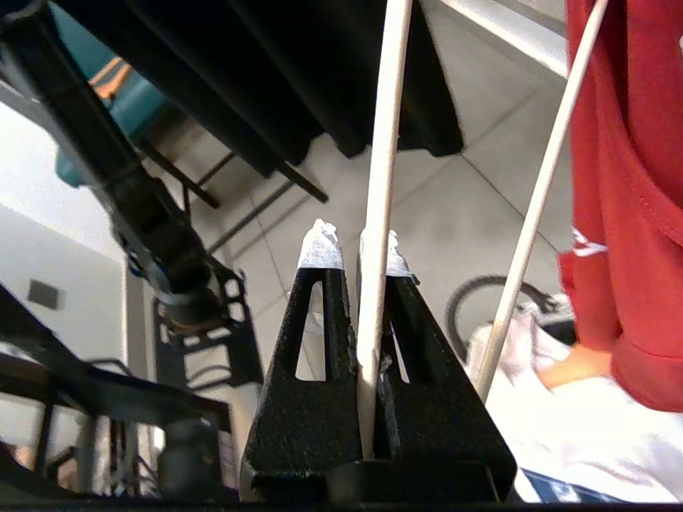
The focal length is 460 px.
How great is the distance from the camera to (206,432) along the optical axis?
1.042ft

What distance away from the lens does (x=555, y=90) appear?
3.504 ft

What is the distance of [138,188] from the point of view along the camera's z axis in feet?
1.807

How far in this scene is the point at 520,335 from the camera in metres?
0.540

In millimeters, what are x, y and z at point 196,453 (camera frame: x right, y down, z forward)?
(-99, 134, 305)

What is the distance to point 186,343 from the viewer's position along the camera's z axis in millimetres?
661

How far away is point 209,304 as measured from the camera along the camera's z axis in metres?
0.650

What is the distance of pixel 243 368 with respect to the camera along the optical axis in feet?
2.011

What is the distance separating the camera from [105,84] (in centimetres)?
107.8

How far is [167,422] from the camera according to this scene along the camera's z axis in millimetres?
327
